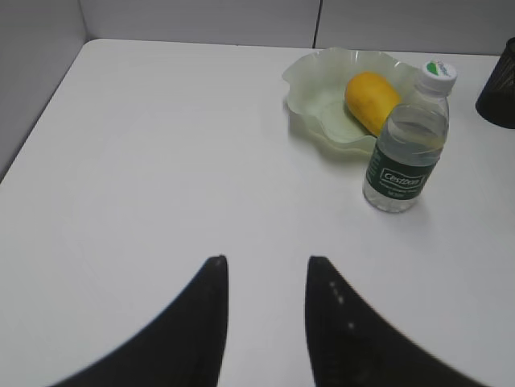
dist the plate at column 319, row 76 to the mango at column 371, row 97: 0.10 m.
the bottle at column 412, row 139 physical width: 0.06 m.
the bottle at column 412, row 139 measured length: 0.17 m.
